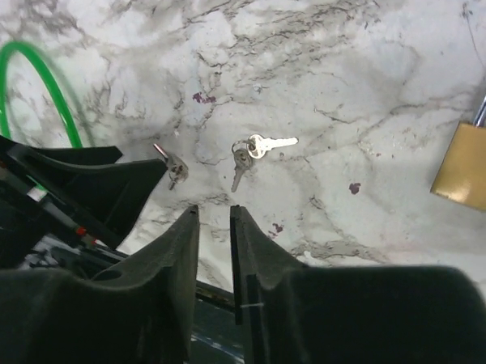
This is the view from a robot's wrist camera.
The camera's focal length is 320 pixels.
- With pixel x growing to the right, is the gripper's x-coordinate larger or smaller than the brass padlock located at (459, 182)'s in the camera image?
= smaller
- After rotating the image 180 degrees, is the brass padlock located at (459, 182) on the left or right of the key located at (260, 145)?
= left
